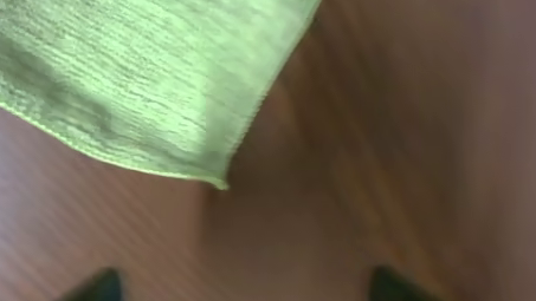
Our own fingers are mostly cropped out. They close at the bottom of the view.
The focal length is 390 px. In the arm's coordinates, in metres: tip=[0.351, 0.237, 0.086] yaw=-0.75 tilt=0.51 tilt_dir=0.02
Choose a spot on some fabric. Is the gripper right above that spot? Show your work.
Fabric: pixel (123, 39)
Where the gripper would land: (167, 212)
Gap right in the image ~ -0.019 m
Gap up in the image ~ 0.076 m
Image right, in the arm's axes = (cos(yaw), sin(yaw)) = (cos(-0.75), sin(-0.75)) = (0.732, -0.682)
Image up, in the arm's axes = (-sin(yaw), cos(yaw)) = (0.682, 0.732)
Move = gap right * image right + gap up * image up = -0.019 * (0.732, -0.682) + 0.076 * (0.682, 0.732) = (0.038, 0.069) m
Goal = tip + move = (0.351, 0.237) + (0.038, 0.069) = (0.389, 0.306) m
Length of the move = sqrt(0.038**2 + 0.069**2) = 0.079 m
Lined up (within 0.02 m)? 0.079 >= 0.02, so no
